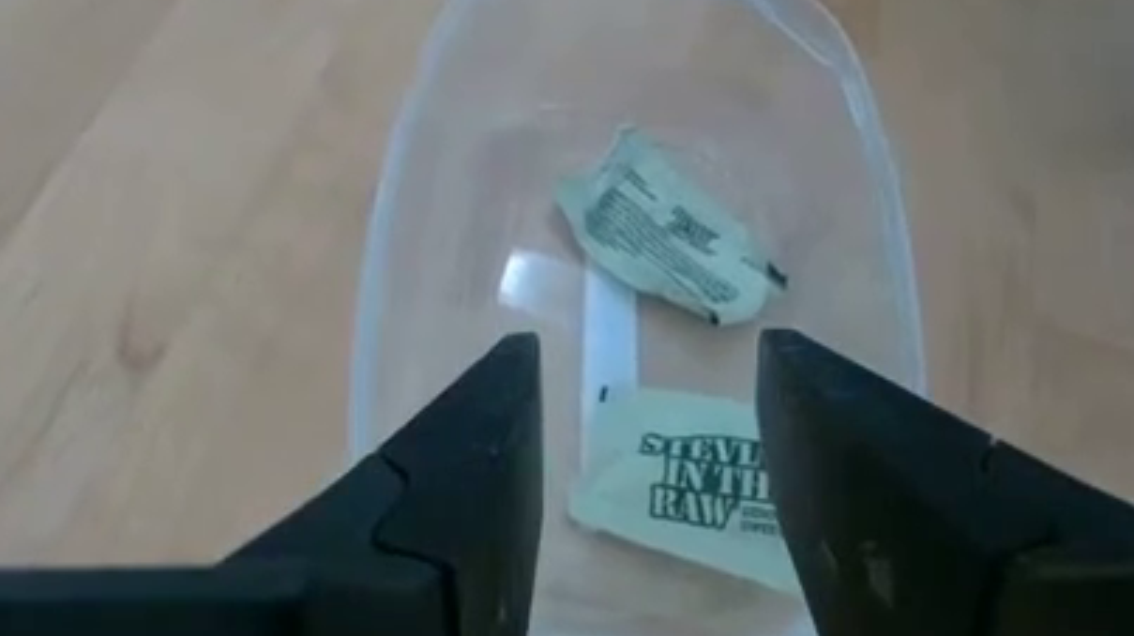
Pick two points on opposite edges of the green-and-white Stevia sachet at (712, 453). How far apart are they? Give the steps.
Actual size ≈ 3.1 cm
Endpoints: (679, 554), (730, 399)
Apparent size = √((730 − 679)² + (554 − 399)²) = 163 px
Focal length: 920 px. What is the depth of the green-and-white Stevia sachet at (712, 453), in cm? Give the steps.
Depth = focal length × actual size / apparent size = 920 × 3.1 / 163 = 17.5 cm
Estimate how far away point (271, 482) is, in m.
0.176
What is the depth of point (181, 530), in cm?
17.0
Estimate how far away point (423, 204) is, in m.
0.212
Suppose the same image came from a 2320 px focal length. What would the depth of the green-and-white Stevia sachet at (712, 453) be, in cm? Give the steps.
Depth = focal length × actual size / apparent size = 2320 × 3.1 / 163 = 44.1 cm
